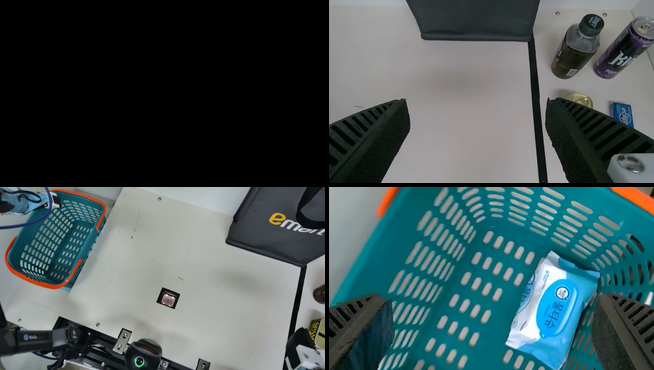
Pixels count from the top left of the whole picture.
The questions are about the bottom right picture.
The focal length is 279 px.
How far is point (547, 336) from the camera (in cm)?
36.3
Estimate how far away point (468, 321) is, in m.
0.41
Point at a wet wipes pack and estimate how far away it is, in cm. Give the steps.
Position in the image: (551, 310)
Edge pixels: (532, 355), (572, 263)
Span in the image = √((572 - 532)² + (355 - 263)²) = 100 px
Actual span ≈ 14.0 cm
Depth = focal length × actual span / span in the image = 279 × 14.0 / 100 = 39.1 cm
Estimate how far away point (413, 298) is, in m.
0.33
